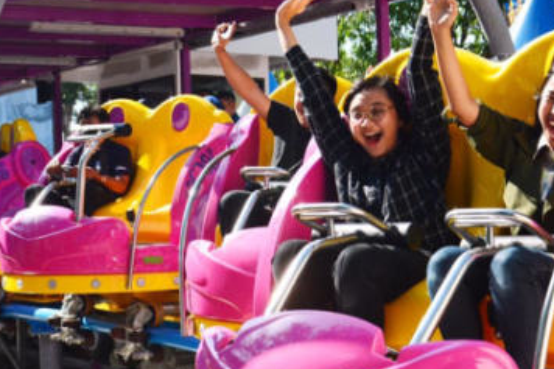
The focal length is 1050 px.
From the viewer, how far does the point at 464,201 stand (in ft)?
9.95

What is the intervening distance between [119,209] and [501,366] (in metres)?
4.02

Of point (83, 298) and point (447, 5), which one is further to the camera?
point (83, 298)

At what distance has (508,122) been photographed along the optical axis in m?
2.69

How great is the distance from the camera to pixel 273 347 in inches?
77.5

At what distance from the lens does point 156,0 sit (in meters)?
6.48

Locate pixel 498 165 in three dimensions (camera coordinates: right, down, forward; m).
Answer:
(0.58, -0.05, 2.75)

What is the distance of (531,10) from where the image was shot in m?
7.13

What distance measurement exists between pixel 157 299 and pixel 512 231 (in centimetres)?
263

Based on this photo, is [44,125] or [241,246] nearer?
[241,246]

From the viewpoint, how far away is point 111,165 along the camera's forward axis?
5.70 m

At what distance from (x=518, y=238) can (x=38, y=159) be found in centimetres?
491

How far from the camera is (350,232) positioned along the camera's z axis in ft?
9.00

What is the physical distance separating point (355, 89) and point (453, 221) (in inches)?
41.4

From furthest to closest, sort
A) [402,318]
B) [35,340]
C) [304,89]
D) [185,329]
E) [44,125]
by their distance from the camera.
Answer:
[44,125]
[35,340]
[185,329]
[304,89]
[402,318]

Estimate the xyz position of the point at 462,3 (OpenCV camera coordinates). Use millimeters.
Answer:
(4157, -4036, 23440)

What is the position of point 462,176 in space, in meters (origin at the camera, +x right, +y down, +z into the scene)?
(0.54, -0.02, 3.05)

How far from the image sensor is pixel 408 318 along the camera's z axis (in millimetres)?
2537

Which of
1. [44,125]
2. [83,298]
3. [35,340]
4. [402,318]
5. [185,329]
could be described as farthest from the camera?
[44,125]

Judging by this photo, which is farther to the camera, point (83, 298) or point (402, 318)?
point (83, 298)

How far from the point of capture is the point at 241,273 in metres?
3.25

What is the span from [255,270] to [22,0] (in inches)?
156

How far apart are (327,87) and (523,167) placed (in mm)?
859
